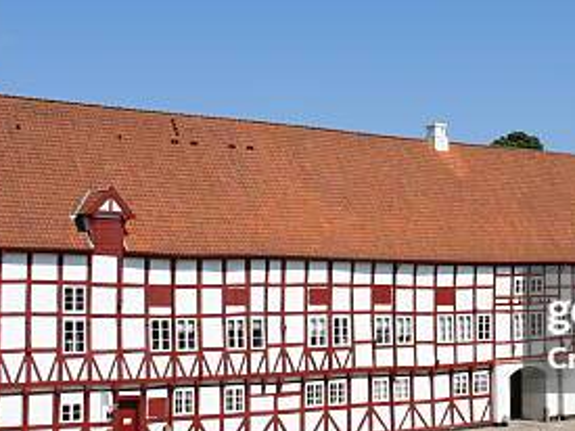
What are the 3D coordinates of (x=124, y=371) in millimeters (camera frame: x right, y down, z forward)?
(-4948, 4768, 34168)

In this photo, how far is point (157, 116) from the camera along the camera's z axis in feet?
129

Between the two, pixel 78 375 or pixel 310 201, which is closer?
pixel 78 375

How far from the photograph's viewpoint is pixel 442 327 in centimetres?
4054

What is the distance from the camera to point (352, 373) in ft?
125

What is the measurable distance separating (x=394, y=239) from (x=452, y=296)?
3.42m

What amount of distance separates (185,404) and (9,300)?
6.58 metres

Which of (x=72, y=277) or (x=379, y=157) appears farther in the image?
(x=379, y=157)

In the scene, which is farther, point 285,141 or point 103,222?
point 285,141

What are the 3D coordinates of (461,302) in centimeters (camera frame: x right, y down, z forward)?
(661, 332, 4102)

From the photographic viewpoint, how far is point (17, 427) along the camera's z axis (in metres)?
32.4

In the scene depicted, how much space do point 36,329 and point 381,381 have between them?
12.7 metres

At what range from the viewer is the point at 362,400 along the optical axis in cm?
3871

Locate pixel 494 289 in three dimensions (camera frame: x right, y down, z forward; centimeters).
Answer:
(804, 290, 4170)

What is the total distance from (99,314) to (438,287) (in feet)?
42.8

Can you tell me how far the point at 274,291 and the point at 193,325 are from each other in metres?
3.09

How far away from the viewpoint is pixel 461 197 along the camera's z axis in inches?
1700

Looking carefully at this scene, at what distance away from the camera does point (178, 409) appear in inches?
1388

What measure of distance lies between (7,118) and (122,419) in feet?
34.1

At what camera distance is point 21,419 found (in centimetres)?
3252

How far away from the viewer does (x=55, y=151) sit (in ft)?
118
